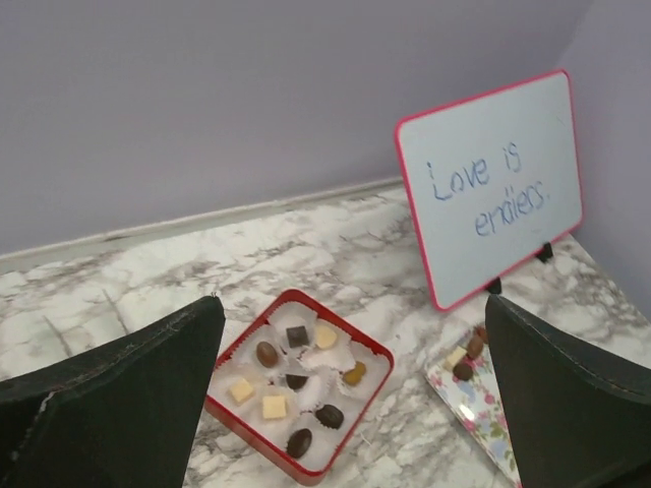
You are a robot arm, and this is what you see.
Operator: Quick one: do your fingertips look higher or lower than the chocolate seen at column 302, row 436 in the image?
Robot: Higher
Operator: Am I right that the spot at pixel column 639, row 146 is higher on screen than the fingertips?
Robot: Yes
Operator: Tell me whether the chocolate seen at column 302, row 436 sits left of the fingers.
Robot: Yes
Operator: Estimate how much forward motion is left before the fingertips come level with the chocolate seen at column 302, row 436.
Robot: About 8.7 cm
